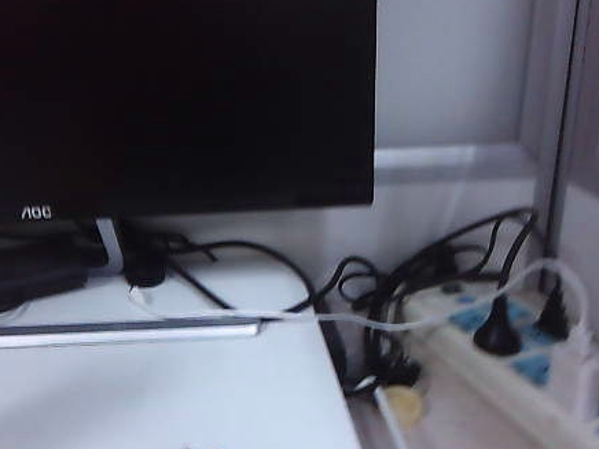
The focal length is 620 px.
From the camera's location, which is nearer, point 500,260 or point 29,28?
point 29,28

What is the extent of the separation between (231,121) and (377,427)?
0.842 feet

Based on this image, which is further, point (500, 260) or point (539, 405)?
point (500, 260)

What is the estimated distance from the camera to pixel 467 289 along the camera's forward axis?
60.7cm

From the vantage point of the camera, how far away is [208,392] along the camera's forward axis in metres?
0.420

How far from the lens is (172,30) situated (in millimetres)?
456

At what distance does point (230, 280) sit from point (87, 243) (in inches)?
5.52

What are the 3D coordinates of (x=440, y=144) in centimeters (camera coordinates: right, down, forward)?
(14.4, -8.2, 65.1)

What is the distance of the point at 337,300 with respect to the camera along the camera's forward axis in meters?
0.618

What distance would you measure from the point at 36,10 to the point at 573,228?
1.721ft

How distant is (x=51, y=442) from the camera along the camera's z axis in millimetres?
369

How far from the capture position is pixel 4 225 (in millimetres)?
572

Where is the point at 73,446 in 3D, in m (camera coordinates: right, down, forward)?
(-0.134, 0.132, 0.367)

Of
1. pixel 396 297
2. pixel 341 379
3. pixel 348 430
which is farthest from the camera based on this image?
pixel 396 297

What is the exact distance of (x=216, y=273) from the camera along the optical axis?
1.973 ft

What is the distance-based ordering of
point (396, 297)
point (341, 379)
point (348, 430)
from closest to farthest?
1. point (348, 430)
2. point (341, 379)
3. point (396, 297)

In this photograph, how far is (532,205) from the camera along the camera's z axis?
0.668 meters

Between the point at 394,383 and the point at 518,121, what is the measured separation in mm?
312

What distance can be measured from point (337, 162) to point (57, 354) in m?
0.262

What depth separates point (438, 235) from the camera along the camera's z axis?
2.176 ft

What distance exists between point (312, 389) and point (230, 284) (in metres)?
0.180

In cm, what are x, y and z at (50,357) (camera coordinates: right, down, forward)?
(-18.6, 10.0, 45.9)

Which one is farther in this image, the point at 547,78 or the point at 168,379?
the point at 547,78
